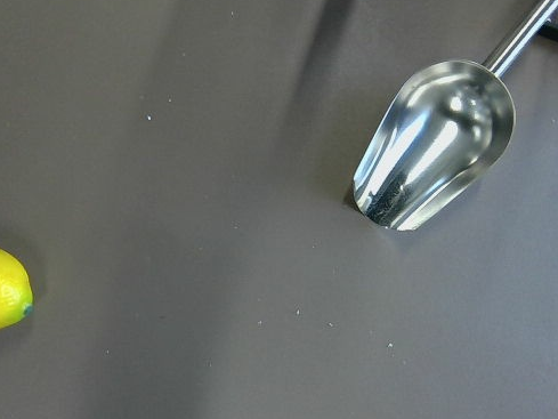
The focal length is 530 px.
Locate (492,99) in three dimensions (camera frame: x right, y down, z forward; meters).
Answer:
(0.174, -0.089, 0.429)

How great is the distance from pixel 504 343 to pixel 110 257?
33.5 centimetres

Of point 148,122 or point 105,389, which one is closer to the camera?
point 105,389

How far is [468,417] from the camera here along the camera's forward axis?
42.6cm

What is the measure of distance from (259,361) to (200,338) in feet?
0.169

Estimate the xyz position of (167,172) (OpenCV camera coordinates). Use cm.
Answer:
(-9.4, -3.1, 44.6)

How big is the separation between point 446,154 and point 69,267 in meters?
0.322

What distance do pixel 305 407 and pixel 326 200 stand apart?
0.558ft

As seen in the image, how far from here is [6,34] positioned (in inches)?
18.02

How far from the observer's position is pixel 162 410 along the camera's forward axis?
0.417 m

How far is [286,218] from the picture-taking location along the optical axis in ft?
1.457

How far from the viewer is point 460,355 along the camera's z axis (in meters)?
0.433

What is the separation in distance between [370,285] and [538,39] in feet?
0.894

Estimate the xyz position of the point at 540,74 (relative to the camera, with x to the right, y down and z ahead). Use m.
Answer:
(0.235, -0.121, 0.473)

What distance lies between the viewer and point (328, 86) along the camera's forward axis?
0.463m

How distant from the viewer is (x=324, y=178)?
45.1 centimetres

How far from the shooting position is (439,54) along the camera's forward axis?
1.549 feet

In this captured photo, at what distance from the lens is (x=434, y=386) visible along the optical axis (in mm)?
428

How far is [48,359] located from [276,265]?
196mm

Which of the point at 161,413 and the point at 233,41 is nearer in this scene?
the point at 161,413
